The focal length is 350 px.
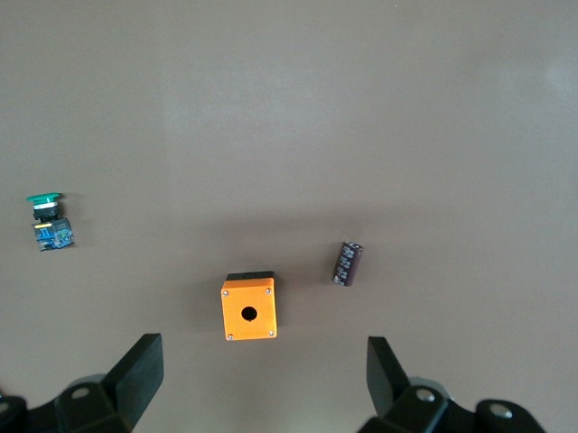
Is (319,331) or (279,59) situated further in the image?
(319,331)

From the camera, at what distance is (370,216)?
20.83 inches

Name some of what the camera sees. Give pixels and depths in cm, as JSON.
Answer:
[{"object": "black cylinder", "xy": [349, 262], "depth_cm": 51.3}, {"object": "green-capped button", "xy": [50, 221], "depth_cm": 48.4}]

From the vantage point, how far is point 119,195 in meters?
0.508

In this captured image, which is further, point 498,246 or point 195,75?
point 498,246

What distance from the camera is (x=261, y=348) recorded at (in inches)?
22.25

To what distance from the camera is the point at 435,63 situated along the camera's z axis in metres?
0.489

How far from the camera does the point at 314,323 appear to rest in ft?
1.837

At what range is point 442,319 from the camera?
22.33 inches

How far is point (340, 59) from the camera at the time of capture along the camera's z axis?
0.483 meters

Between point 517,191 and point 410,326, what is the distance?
0.268 m

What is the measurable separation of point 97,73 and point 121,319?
14.41 inches

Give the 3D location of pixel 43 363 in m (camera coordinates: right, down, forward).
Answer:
(-0.397, 0.234, 0.556)

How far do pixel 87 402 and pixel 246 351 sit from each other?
489 millimetres

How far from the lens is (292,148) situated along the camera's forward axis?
0.505 meters

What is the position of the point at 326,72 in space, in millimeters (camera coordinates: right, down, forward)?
(49, -203, 486)

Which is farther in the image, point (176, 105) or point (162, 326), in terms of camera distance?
point (162, 326)

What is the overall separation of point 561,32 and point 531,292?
15.36 inches
